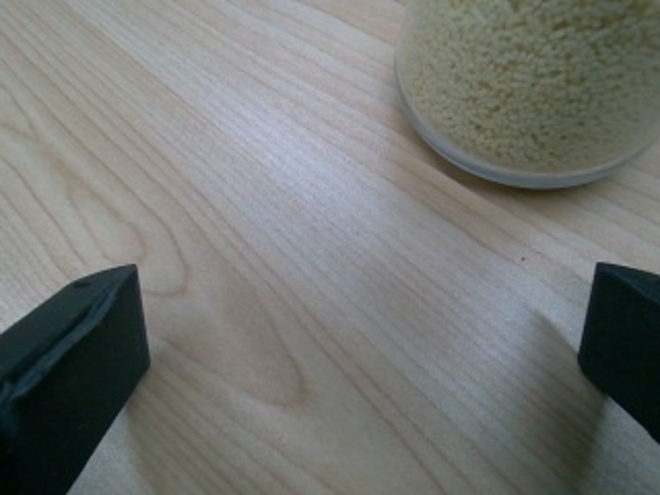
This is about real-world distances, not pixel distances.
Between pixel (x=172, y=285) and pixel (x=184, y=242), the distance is 15 millimetres.
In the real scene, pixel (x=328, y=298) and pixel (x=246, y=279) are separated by 27 millimetres, point to point.
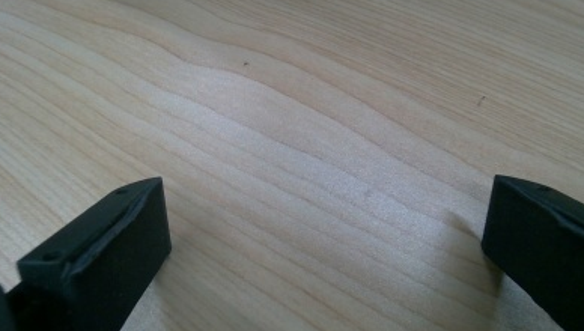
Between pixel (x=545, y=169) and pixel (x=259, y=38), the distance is 145 millimetres.
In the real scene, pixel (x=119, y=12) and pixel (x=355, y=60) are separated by 131 millimetres, point to point.
